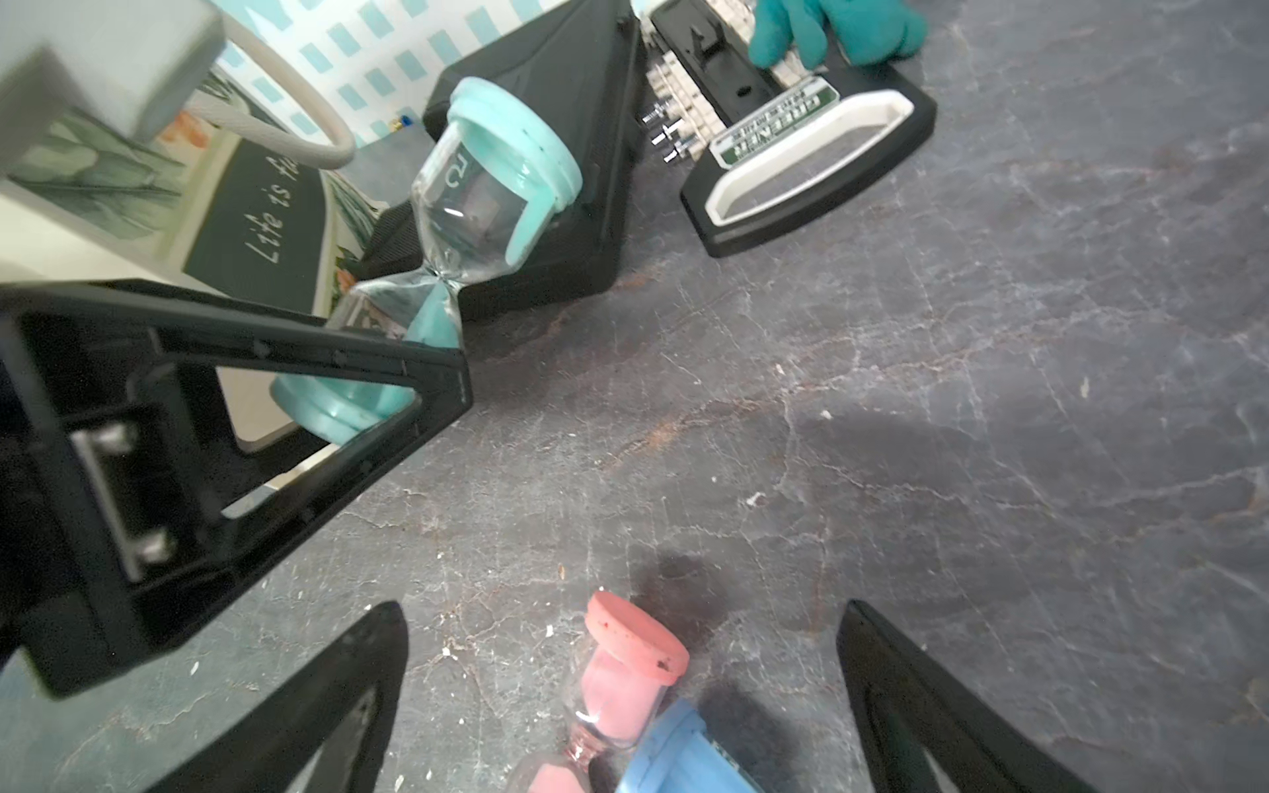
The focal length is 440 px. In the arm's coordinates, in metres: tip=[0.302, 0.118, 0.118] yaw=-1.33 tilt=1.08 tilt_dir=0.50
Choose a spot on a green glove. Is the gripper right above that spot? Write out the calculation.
Green glove: at (879, 28)
Spot straight below the gripper: (741, 659)
Offset right in the image: about 0.123 m
Offset up in the image: about 0.279 m
Image right, in the arm's axes = (cos(yaw), sin(yaw)) = (cos(-1.33), sin(-1.33)) = (0.238, -0.971)
Image up, in the arm's axes = (-sin(yaw), cos(yaw)) = (0.971, 0.238)
Move = offset right * image right + offset up * image up = 0.123 * (0.238, -0.971) + 0.279 * (0.971, 0.238) = (0.300, -0.053) m
Target = tip + move = (0.302, 0.118) + (0.300, -0.053) = (0.602, 0.065) m
Length of the move = sqrt(0.300^2 + (-0.053)^2) = 0.305 m
Lined up (within 0.02 m)? 0.305 >= 0.02, so no
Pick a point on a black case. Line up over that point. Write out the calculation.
Black case: at (570, 61)
Spot straight below the gripper: (741, 659)
Offset right in the image: about -0.053 m
Offset up in the image: about 0.326 m
Image right, in the arm's axes = (cos(yaw), sin(yaw)) = (cos(-1.33), sin(-1.33)) = (0.238, -0.971)
Image up, in the arm's axes = (-sin(yaw), cos(yaw)) = (0.971, 0.238)
Move = offset right * image right + offset up * image up = -0.053 * (0.238, -0.971) + 0.326 * (0.971, 0.238) = (0.304, 0.129) m
Target = tip + move = (0.302, 0.118) + (0.304, 0.129) = (0.606, 0.247) m
Length of the move = sqrt(0.304^2 + 0.129^2) = 0.330 m
Lined up already (within 0.02 m)? 0.330 >= 0.02, so no
